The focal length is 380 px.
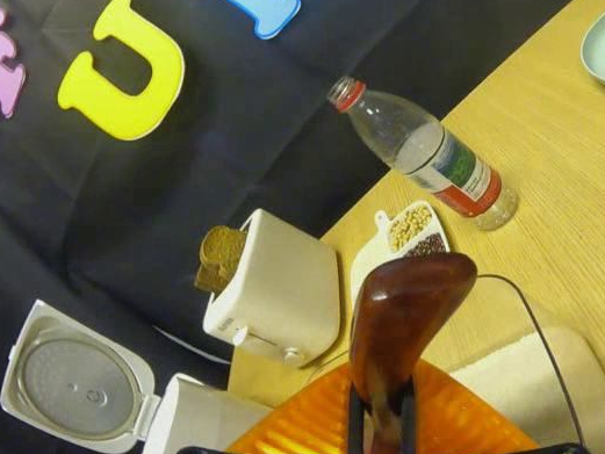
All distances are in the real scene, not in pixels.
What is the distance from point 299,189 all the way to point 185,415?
25.99 inches

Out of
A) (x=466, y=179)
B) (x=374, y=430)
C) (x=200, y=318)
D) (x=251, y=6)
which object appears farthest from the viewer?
(x=200, y=318)

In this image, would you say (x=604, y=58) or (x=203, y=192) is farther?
(x=203, y=192)

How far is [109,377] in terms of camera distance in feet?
1.943

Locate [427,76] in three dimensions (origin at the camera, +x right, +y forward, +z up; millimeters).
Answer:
(243, 670, 346)

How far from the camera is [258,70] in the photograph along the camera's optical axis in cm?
72.3

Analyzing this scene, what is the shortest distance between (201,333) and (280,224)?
2.665 ft

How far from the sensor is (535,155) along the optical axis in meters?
0.370

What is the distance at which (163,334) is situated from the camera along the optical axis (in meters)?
1.189

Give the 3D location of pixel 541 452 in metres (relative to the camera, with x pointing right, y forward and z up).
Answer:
(0.053, 0.061, -0.065)

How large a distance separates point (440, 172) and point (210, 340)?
1133 mm

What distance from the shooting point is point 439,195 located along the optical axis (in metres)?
0.354

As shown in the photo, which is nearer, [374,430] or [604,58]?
[374,430]

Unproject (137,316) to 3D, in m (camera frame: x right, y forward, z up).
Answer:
(-0.581, 1.173, -0.350)

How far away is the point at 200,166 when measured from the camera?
87.8 centimetres

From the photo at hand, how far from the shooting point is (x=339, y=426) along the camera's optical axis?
96 mm

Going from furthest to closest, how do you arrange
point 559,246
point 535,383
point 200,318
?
point 200,318
point 559,246
point 535,383

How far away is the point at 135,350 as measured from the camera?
3.607ft

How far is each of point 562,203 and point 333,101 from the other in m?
0.250

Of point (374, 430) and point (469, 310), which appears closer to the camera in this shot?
point (374, 430)

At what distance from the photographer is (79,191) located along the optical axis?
0.941 metres

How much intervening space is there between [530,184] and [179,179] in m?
0.788

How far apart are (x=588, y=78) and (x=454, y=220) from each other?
0.283 meters
